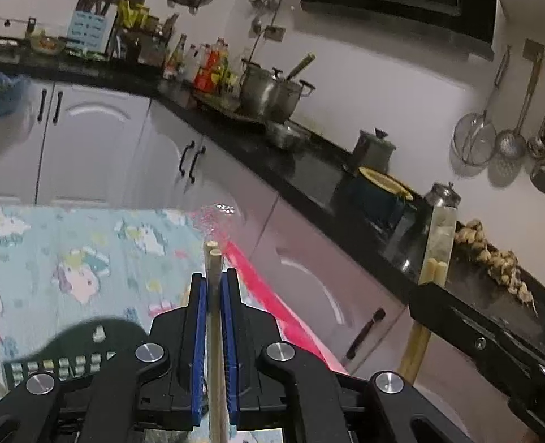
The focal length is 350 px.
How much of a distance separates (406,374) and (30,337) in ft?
1.365

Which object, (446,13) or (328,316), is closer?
(328,316)

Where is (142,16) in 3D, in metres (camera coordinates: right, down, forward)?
(-0.622, -1.042, 1.456)

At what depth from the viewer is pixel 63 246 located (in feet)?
1.674

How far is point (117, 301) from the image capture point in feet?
1.552

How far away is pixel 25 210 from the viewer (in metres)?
0.537

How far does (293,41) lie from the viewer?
1506mm

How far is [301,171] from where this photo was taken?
899 millimetres

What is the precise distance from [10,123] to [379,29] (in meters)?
1.462

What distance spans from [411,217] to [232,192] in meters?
0.525

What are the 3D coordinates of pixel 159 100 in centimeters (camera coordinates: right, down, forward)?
(-42.9, -47.1, 125.1)

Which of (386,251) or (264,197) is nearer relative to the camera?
(386,251)

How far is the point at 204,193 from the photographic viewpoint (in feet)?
3.393

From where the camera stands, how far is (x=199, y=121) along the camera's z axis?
41.20 inches

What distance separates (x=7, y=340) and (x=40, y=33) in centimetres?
148.3

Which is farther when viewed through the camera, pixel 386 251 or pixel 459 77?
pixel 459 77

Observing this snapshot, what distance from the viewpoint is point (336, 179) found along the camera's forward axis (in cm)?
96.6
